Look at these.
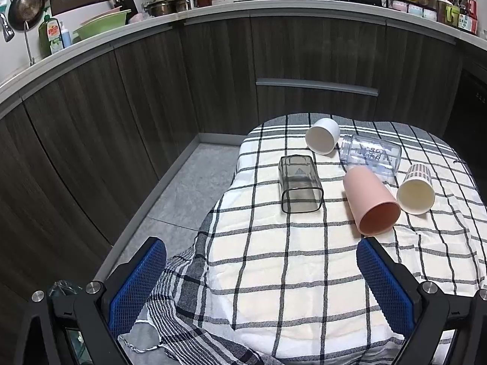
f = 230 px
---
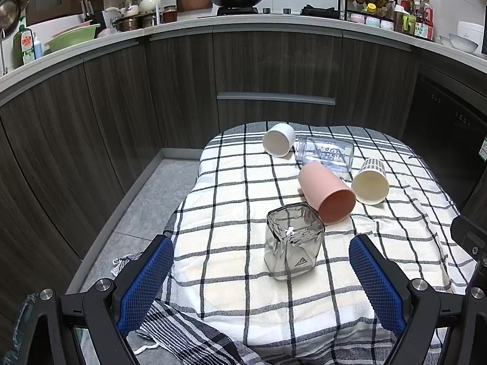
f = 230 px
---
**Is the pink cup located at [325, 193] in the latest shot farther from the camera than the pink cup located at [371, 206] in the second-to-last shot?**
Yes

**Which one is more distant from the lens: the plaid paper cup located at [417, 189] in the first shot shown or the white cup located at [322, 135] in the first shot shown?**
The white cup

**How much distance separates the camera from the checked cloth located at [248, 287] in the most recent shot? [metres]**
0.28 metres

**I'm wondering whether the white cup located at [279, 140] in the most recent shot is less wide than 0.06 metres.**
No

